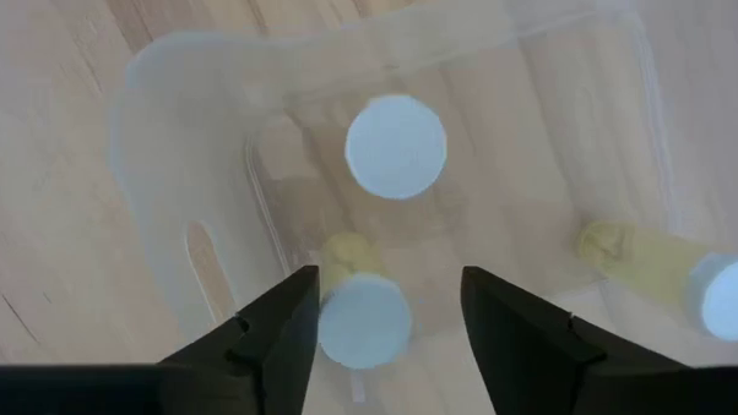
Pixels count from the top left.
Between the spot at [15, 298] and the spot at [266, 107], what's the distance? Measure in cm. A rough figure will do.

14

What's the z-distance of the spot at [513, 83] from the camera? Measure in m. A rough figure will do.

0.17

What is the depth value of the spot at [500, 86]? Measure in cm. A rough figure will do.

17

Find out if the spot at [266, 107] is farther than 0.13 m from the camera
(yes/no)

Yes.

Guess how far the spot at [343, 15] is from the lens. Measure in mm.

160

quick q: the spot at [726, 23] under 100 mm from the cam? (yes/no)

No.

